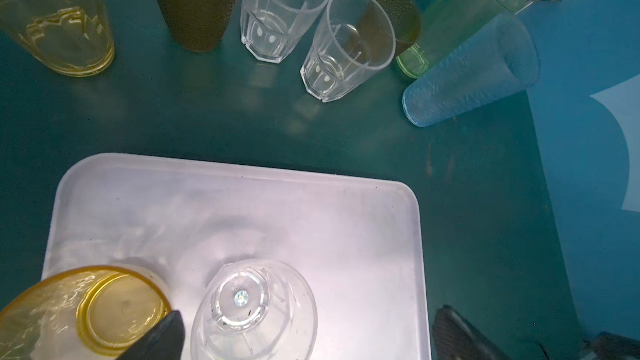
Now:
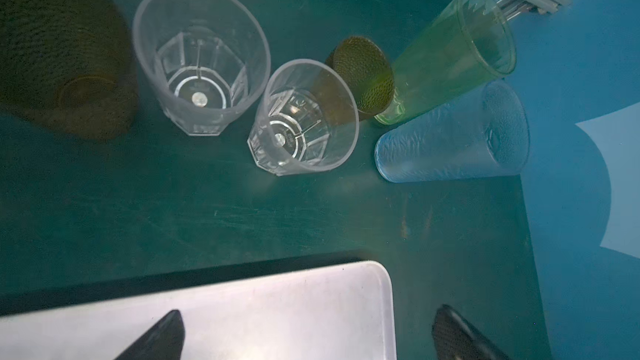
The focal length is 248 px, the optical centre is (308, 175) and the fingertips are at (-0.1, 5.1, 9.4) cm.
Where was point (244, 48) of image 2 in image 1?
out of view
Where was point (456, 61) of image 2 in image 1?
[474, 1]
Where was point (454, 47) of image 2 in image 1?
out of view
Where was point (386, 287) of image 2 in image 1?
[414, 210]
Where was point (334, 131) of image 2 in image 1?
[373, 58]
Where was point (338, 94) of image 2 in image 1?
[378, 23]
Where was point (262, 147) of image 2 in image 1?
[317, 64]
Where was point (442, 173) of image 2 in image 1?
[464, 100]
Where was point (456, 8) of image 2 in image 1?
out of view
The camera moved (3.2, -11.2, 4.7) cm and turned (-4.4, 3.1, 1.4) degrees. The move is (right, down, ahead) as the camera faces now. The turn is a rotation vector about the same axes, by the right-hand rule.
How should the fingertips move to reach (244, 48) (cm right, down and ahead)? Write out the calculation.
Match in image 1: out of view, so can't triangulate
Depth by eye ≈ 19.9 cm
Right of the camera ≈ -5.2 cm
Down from the camera ≈ -9.5 cm
From the fingertips = (right, down, depth) - fingertips = (-5.2, -9.5, 19.9) - (-0.1, 5.1, 9.4) = (-5.1, -14.6, 10.5) cm
If I closed now, would that point be between the fingertips? no
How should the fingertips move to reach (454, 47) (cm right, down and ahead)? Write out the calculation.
Match in image 1: out of view, so can't triangulate
Depth by eye ≈ 22.8 cm
Right of the camera ≈ 13.5 cm
Down from the camera ≈ -11.0 cm
From the fingertips = (right, down, depth) - fingertips = (13.5, -11.0, 22.8) - (-0.1, 5.1, 9.4) = (13.6, -16.1, 13.4) cm
If I closed now, would that point be between the fingertips? no
